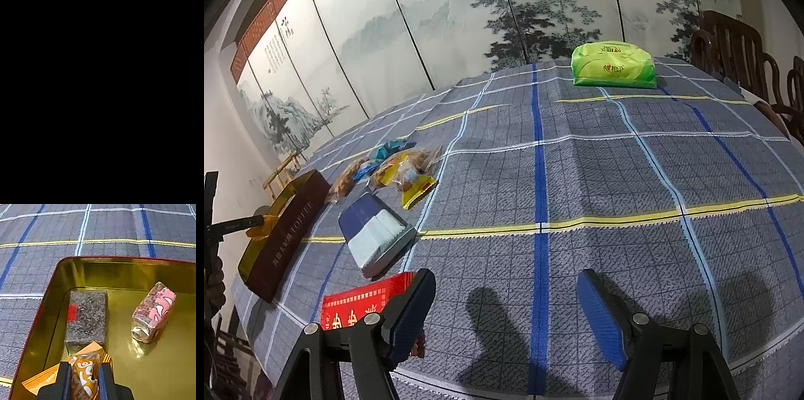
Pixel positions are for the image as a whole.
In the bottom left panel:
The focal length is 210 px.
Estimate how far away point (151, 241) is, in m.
0.286
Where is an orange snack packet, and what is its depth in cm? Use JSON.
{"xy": [84, 384], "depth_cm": 11.3}
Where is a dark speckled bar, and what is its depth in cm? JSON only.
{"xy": [87, 319], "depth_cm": 18.7}
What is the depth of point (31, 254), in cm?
30.1
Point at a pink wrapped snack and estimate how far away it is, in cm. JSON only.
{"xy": [152, 312], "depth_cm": 17.6}
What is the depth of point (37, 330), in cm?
16.6
